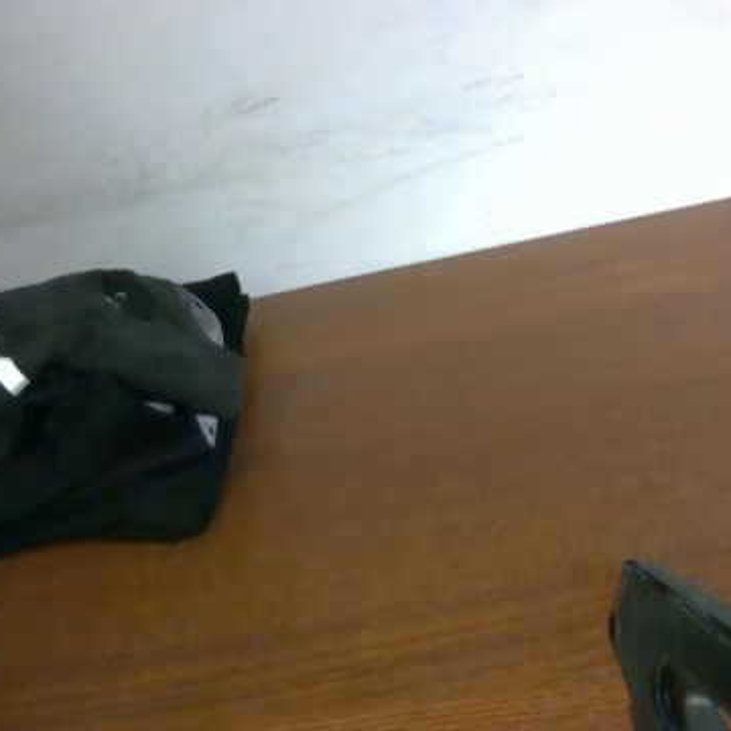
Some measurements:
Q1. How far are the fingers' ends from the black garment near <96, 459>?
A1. 0.301 m.

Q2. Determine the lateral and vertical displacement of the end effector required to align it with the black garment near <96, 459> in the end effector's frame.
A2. 0.115 m left; 0.139 m down.

